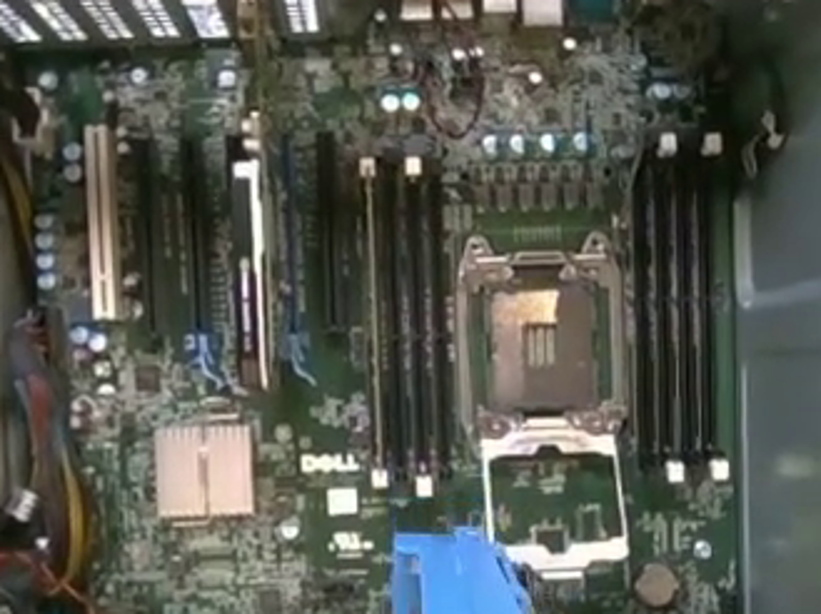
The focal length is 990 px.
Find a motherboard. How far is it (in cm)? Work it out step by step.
Location: (378, 285)
Edge pixels: (71, 350), (729, 318)
Span in the image = sqrt((729 - 71)^2 + (350 - 318)^2) = 659 px
True span ≈ 30.9 cm
Depth = focal length * true span / span in the image = 990 * 30.9 / 659 = 46.4 cm
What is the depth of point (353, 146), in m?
0.460
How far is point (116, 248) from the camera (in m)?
0.452
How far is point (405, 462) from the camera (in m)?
0.465
